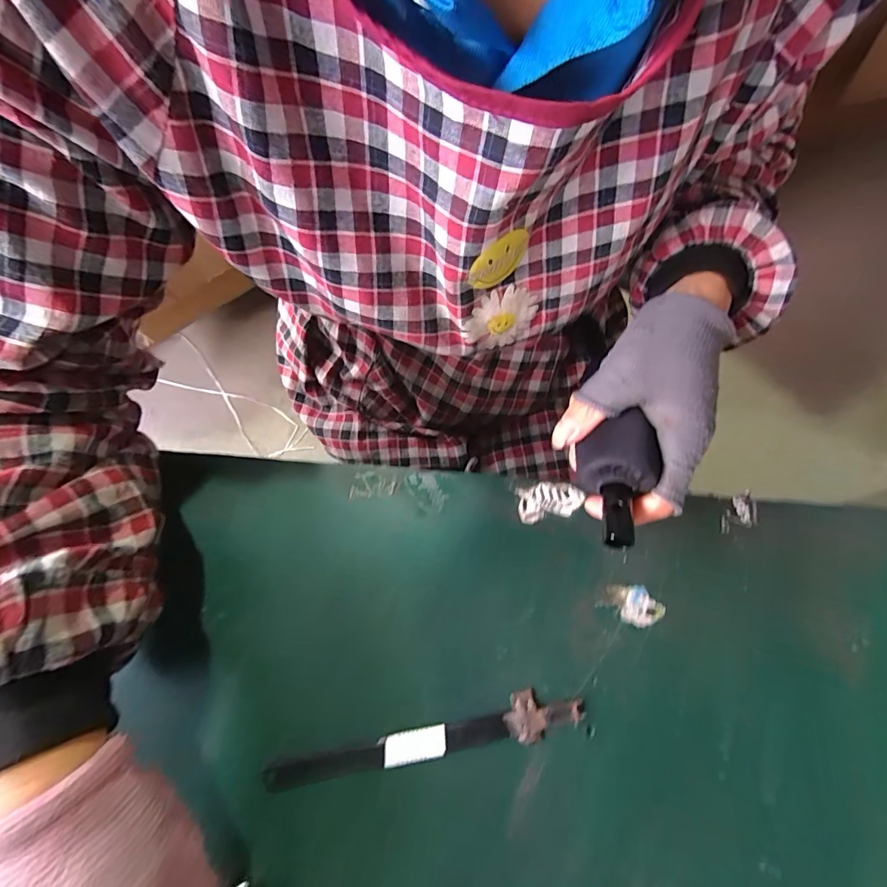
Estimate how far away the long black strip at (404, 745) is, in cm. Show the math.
Edge pixels: (272, 791), (582, 700)
True span ~ 17.8 cm
Span in the image = sqrt((582 - 272)**2 + (791 - 700)**2) = 323 px
Focal length ~ 440 px
Distance from the camera = focal length * true span / span in the image = 440 * 17.8 / 323 = 24.2 cm
